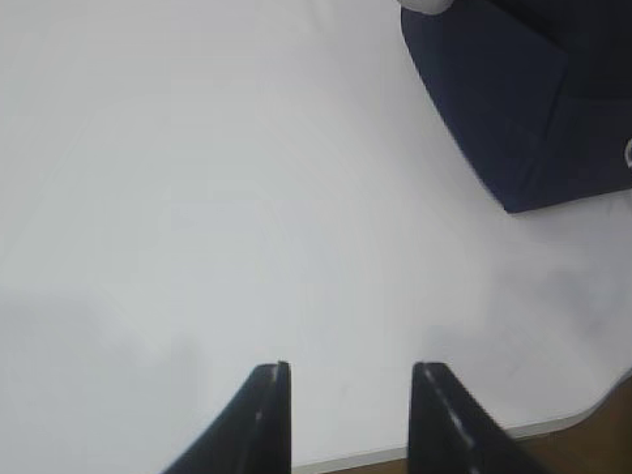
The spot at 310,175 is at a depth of eighteen inches.
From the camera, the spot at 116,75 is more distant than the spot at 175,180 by three inches.
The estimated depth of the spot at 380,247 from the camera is sixteen inches.
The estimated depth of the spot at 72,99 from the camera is twenty-one inches.
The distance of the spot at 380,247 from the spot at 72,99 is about eleven inches.
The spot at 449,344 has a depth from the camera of fourteen inches.
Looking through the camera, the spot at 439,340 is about fourteen inches away.
